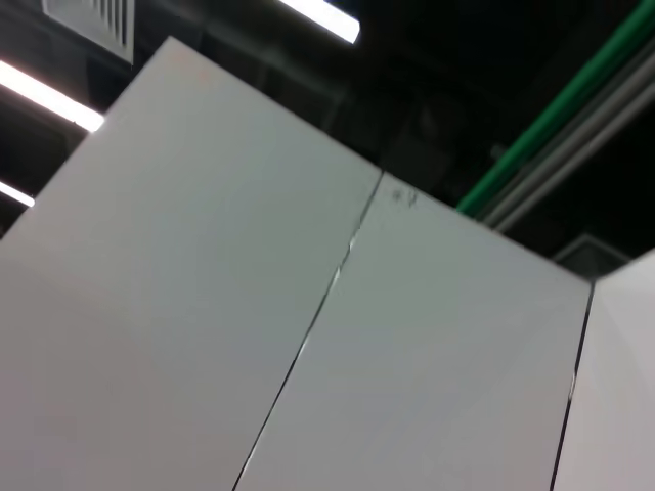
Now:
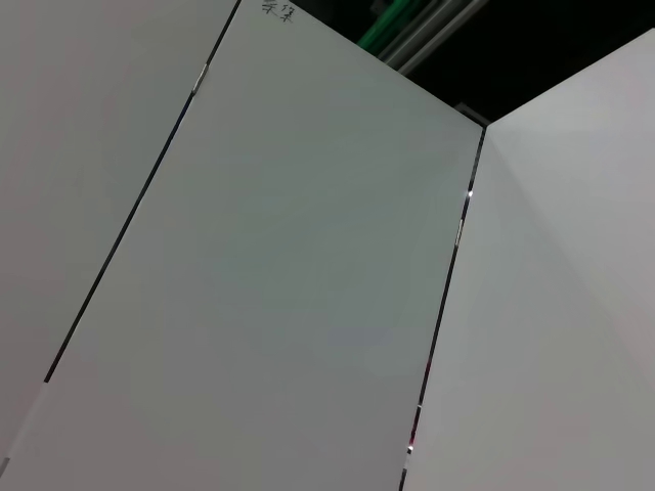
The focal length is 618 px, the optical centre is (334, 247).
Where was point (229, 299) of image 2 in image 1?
[367, 442]
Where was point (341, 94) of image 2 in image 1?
[458, 263]
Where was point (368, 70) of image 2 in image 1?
[482, 241]
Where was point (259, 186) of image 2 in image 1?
[390, 345]
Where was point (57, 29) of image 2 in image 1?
[243, 230]
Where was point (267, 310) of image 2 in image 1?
[398, 453]
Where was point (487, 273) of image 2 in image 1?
[599, 425]
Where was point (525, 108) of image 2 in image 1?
[628, 271]
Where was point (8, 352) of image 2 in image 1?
[202, 483]
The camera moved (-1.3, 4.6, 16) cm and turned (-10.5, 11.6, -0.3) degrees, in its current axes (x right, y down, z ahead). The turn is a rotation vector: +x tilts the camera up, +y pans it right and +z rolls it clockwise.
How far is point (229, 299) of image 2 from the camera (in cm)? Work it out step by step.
Match in image 1: (367, 442)
Lens distortion: small
Corrected for the turn = (367, 442) rotated by (10.5, -11.6, 0.3) degrees = (241, 324)
Parallax in y = 324 - 299 = 25 px
Pixels from centre = 324 - 247 = 77 px
Depth = (focal length * move down - pixels from centre * move ahead) / parallax = (618 * 4.6 - 77 * 16) / 25 = (2842.8 - 1232) / 25 = 1610.8 / 25 = 64.4 cm
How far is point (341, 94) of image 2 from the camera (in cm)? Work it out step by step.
Match in image 1: (458, 263)
Lens distortion: small
Corrected for the turn = (458, 263) rotated by (10.5, -11.6, 0.3) degrees = (332, 150)
Parallax in y = 150 - 94 = 56 px
Pixels from centre = 150 - 247 = -97 px
Depth = (focal length * move down - pixels from centre * move ahead) / parallax = (618 * 4.6 - (-97) * 16) / 56 = (2842.8 - (-1552)) / 56 = 4394.8 / 56 = 78.5 cm
